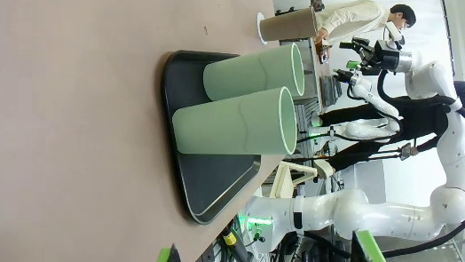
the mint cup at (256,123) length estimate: 0.164 m
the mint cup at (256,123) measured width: 0.069 m
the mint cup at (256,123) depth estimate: 0.366 m
